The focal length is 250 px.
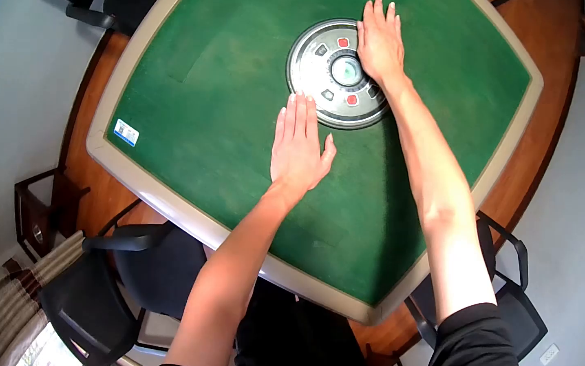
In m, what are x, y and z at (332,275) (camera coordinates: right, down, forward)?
(0.089, 0.211, 0.539)

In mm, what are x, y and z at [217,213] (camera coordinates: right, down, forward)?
(-157, 61, 504)

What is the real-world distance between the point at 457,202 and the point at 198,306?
13.43 inches

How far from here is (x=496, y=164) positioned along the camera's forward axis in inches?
18.38

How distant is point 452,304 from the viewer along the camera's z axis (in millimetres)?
196

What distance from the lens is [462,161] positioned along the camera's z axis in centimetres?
47.7

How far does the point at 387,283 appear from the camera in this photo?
55.2 cm

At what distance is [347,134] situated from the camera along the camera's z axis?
18.61 inches

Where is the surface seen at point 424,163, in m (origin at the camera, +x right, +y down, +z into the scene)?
(0.183, -0.029, 0.314)

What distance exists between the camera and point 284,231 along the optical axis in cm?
52.0

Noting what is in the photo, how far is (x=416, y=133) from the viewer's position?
1.082 ft

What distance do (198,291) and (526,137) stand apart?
1859 millimetres

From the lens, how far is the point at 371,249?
524 mm

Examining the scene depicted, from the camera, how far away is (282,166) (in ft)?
1.498

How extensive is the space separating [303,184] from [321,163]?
5.0cm

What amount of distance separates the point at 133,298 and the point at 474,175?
1.410 metres

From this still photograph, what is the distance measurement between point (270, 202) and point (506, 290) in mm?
1228
